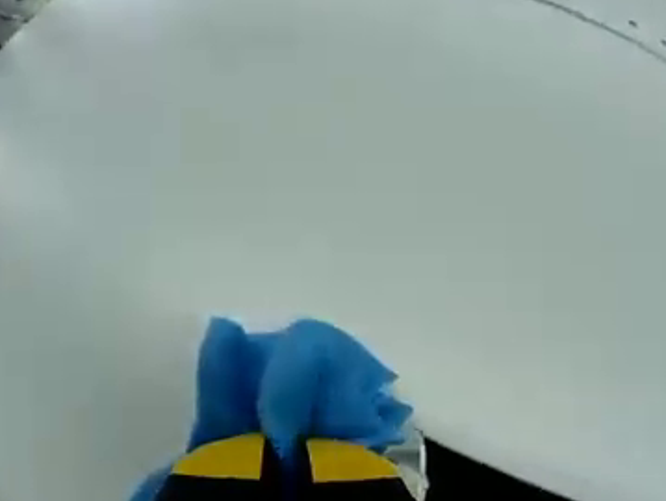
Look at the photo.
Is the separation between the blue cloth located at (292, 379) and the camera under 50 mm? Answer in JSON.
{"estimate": false}

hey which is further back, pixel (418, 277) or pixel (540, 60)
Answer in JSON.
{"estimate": "pixel (540, 60)"}

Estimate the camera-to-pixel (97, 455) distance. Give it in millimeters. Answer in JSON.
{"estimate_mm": 130}

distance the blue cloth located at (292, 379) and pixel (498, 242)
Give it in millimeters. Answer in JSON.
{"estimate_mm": 104}

